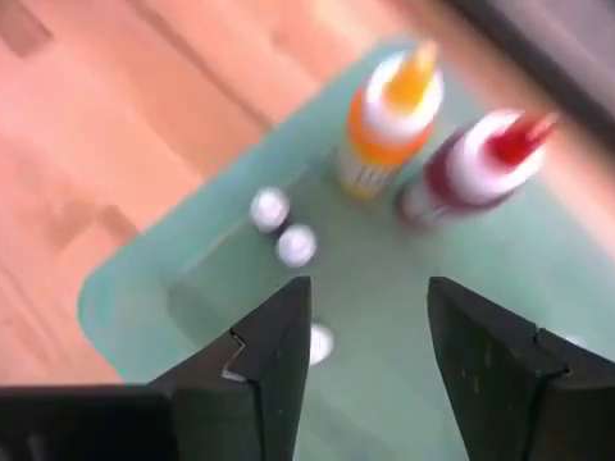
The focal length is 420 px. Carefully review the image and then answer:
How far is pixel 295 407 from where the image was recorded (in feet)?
0.28

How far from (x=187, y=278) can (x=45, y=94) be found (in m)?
0.13

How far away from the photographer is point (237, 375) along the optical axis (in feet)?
0.20

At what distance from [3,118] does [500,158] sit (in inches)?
10.16

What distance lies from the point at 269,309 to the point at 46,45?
0.25 metres

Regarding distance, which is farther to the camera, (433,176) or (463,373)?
(433,176)

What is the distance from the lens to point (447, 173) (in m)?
0.16

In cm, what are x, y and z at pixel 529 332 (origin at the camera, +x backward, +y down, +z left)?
(-7.2, 1.8, -4.0)

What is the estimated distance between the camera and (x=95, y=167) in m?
0.24

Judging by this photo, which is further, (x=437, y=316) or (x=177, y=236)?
(x=177, y=236)

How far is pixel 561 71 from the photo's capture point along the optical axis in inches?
9.16

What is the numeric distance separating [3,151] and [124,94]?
7.1cm

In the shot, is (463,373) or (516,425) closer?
(516,425)

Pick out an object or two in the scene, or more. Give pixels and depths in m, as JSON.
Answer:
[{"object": "orange bottle", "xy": [388, 122], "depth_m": 0.150}, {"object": "red bottle", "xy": [475, 167], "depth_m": 0.146}]

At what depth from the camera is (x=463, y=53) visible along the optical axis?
0.25 meters

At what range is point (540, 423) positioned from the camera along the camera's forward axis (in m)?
0.06

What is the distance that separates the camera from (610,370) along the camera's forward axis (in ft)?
0.19

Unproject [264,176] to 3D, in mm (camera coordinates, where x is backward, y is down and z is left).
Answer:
(-238, -31, 24)
